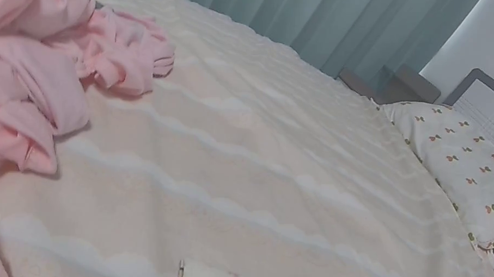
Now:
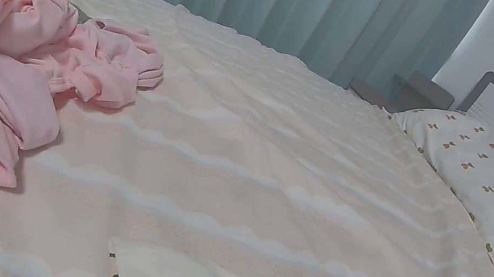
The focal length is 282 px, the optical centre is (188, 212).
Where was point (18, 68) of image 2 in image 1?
[45, 51]
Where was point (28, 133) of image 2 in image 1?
[62, 118]
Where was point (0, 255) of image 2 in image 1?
[48, 240]
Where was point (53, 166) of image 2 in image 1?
[85, 152]
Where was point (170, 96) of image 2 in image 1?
[181, 85]
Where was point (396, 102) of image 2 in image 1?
[383, 94]
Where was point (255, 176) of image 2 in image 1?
[269, 164]
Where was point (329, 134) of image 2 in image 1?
[326, 125]
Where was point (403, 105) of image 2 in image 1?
[390, 97]
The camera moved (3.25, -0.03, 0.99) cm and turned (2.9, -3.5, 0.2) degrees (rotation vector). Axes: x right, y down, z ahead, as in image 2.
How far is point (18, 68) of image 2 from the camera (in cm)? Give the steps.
In image 1: (45, 51)
Lens distortion: too large to triangulate
Depth by eye ≈ 16.6 cm
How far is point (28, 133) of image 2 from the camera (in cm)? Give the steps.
In image 1: (62, 118)
Lens distortion: too large to triangulate
Depth by eye ≈ 16.2 cm
